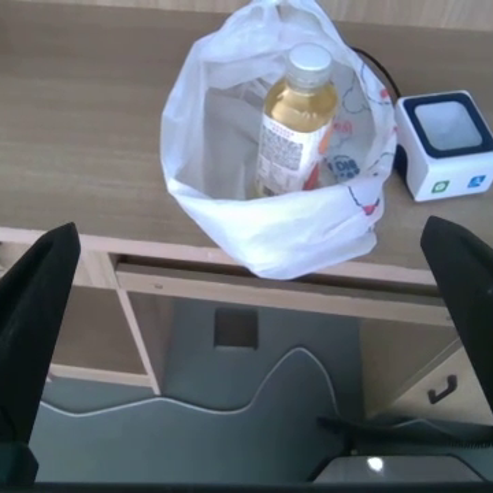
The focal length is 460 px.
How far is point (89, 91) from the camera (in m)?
0.63
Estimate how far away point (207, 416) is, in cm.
106.8
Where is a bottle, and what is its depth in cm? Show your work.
Position in the image: (303, 96)
Opposite edges: (263, 116), (330, 127)
Apparent span = √((330 − 263)² + (127 − 116)²) = 68 px
True span ≈ 6.3 cm
Depth = focal length × true span / apparent span = 460 × 6.3 / 68 = 42.6 cm
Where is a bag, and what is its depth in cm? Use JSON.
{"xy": [293, 233], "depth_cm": 41.1}
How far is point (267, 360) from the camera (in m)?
1.14
